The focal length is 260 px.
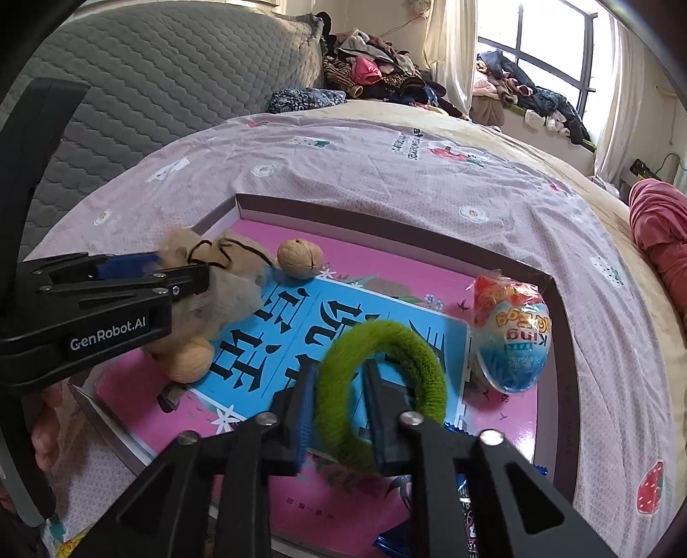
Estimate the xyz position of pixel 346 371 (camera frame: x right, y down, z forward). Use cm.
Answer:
(0.3, 3.4, 12.2)

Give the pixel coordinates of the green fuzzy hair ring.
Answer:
(333, 390)

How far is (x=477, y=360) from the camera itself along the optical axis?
13.5 cm

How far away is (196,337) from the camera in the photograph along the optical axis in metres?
0.126

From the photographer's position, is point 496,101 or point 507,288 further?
point 496,101

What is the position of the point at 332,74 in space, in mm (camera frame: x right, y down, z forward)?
(-52, -1268, 1076)

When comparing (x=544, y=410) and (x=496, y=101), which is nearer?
(x=544, y=410)

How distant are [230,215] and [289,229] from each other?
6.3cm

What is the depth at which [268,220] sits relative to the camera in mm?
236

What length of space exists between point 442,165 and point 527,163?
51.5cm

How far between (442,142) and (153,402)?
0.644m

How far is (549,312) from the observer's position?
162 millimetres

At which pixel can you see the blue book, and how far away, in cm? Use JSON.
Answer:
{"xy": [301, 335], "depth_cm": 16.5}

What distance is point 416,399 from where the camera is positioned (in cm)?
12.7

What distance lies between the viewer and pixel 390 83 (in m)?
1.129

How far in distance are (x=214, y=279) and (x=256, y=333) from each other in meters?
0.053

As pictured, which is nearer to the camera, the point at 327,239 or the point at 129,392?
the point at 129,392

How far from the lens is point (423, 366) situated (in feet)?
0.433

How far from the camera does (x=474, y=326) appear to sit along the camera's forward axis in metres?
0.143
